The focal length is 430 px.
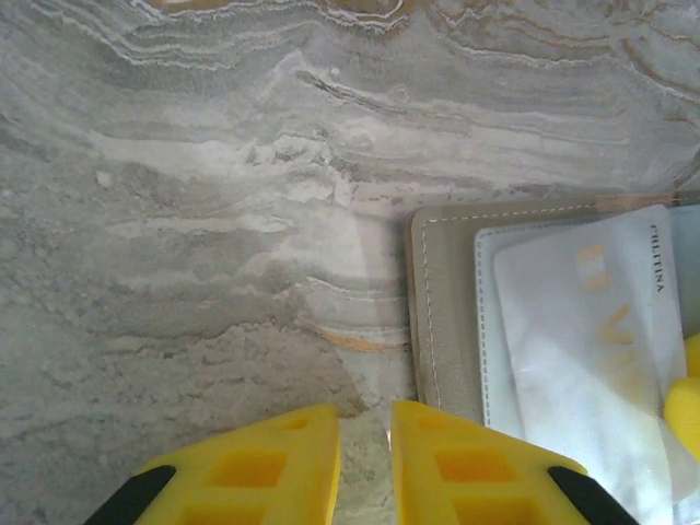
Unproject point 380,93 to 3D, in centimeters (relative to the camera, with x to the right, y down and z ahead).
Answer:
(0.6, -4.0, 10.1)

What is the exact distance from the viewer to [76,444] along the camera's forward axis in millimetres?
75

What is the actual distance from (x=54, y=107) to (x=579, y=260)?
0.395 feet

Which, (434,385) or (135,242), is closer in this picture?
(135,242)

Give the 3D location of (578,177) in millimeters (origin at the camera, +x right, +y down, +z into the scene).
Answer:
(66, -25, 126)

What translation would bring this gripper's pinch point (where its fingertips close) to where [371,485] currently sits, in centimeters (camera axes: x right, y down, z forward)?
(0.2, 1.5, 0.3)

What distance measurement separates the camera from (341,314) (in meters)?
0.095

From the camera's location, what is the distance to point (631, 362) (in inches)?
4.48

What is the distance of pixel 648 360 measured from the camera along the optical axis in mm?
116

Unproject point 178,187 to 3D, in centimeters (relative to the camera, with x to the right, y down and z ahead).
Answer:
(-3.4, -1.5, 8.3)

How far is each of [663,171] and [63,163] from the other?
0.169m

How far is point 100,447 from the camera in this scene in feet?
0.250

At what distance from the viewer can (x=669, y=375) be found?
0.117 metres

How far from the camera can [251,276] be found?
8.8 cm

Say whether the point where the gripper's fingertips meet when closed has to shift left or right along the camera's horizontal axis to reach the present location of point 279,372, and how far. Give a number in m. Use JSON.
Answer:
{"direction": "left", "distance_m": 0.017}

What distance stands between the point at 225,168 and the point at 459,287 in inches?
2.36

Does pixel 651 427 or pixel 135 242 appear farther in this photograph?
pixel 651 427

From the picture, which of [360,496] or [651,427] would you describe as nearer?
[360,496]

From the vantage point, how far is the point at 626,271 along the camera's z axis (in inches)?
4.50

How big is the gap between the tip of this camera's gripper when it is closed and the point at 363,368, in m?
0.012

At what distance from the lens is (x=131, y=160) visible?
3.15 inches

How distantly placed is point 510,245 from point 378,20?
63 mm

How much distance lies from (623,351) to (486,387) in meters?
0.041

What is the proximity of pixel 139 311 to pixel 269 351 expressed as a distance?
0.085 feet

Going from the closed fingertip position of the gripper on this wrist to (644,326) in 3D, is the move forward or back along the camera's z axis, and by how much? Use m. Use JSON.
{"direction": "forward", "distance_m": 0.022}
